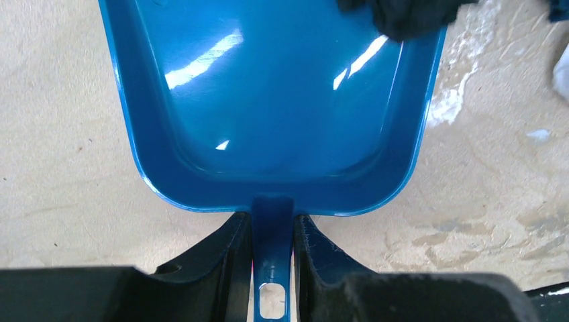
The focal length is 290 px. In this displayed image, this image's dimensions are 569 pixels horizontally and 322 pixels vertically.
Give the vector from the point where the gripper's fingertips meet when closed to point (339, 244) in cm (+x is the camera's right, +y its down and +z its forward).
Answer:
(3.8, 2.3, 2.1)

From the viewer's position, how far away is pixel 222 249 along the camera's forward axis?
88 millimetres

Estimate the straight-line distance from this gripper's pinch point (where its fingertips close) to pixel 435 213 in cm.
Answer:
8.7

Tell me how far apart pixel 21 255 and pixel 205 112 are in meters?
0.180

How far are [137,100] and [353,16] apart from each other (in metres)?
0.093

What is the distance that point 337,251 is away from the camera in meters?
0.088

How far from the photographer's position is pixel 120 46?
106mm

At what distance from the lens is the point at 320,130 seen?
13.5cm

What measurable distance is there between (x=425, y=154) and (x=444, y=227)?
4.8 cm

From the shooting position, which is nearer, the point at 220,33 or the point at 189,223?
the point at 220,33

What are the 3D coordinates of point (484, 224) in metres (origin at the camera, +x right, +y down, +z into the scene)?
(0.106, 0.033, 0.155)

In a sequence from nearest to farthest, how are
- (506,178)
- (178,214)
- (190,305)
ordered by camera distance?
(190,305) < (506,178) < (178,214)

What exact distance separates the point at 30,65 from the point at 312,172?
13.9 centimetres

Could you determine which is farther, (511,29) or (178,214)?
(178,214)

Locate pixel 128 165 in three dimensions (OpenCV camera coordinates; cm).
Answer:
(-8.6, 0.1, 15.3)

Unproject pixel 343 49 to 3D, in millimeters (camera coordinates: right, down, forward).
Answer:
(23, -48, 120)

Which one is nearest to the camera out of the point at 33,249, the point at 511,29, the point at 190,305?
the point at 190,305

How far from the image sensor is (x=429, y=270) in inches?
6.87

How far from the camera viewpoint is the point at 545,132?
12.8 centimetres

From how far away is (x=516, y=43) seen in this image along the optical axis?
0.367ft

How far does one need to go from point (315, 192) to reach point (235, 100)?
0.184 ft

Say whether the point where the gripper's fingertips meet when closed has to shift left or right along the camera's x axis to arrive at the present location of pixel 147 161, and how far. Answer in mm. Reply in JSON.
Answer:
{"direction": "left", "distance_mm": 51}

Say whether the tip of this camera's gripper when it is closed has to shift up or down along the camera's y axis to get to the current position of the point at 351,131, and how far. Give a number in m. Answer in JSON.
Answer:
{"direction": "up", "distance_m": 0.039}

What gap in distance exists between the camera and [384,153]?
5.21 inches

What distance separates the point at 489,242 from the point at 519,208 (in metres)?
0.025

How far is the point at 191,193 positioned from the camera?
5.16 inches

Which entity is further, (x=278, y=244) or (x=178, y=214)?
(x=178, y=214)
